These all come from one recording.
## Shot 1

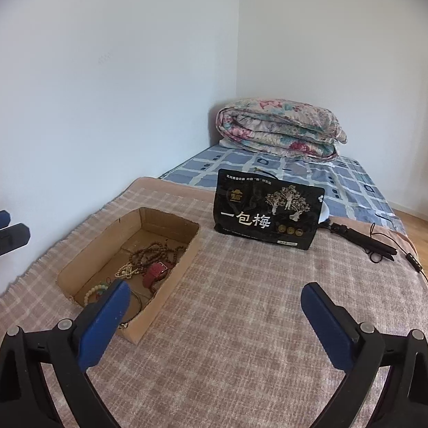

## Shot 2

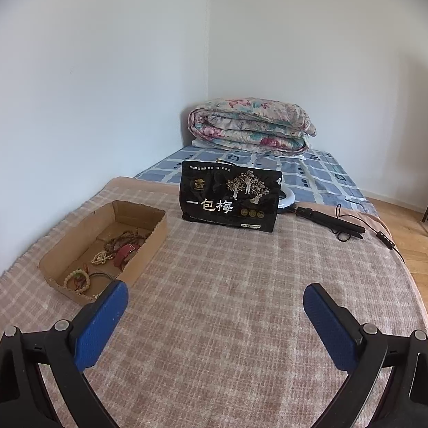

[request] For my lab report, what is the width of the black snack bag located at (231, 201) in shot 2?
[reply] approximately 150 mm
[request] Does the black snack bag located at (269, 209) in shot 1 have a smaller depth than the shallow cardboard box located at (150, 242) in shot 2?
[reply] no
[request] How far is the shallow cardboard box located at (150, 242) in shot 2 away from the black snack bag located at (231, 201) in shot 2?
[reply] approximately 213 mm
